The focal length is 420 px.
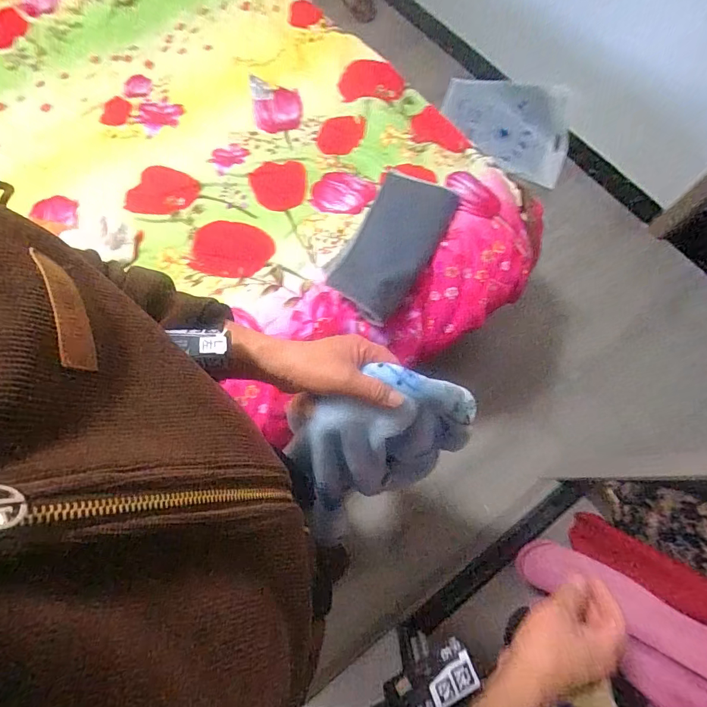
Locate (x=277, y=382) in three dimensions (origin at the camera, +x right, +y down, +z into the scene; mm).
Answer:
(-74, 28, 402)

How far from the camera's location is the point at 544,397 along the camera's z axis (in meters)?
1.342

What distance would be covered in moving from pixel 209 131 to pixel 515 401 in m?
1.163

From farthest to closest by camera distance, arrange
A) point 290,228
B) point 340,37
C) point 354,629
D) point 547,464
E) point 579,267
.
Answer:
point 579,267 → point 547,464 → point 354,629 → point 340,37 → point 290,228

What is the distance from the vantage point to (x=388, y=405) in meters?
0.401

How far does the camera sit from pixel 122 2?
1092 millimetres

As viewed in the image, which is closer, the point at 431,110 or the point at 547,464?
the point at 431,110

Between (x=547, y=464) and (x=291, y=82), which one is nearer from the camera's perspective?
(x=291, y=82)

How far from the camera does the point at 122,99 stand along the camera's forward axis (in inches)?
40.16

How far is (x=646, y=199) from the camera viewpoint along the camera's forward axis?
1575 millimetres

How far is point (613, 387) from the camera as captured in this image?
136.8cm

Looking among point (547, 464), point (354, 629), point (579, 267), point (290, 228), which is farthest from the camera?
point (579, 267)

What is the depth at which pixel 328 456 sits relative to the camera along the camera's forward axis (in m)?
0.474

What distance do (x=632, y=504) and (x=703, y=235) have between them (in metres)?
1.204

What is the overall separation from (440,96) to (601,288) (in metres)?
1.072

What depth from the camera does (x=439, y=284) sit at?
33.24 inches

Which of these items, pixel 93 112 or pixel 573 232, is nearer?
pixel 93 112

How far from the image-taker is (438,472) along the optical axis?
137.6 cm

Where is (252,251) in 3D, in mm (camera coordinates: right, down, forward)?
(-220, -222, 906)

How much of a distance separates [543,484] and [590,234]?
972 millimetres

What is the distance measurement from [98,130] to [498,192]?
959 mm

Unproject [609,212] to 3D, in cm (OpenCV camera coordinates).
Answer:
(98.6, -54.4, 160.0)

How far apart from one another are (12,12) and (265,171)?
80.9cm
